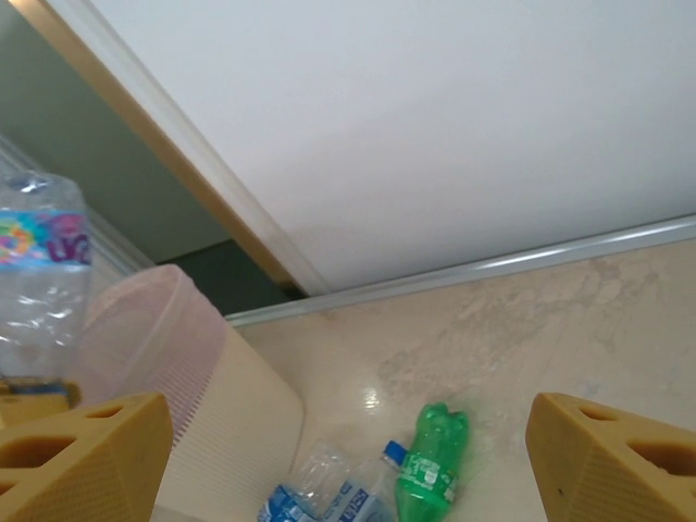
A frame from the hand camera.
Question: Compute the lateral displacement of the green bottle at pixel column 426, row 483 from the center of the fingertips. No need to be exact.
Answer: 8 cm right

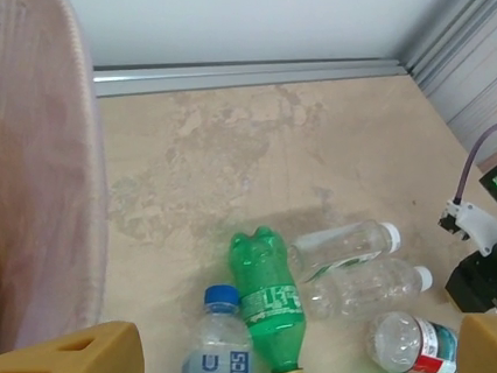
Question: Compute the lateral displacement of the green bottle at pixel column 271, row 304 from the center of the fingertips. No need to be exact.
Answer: 2 cm left

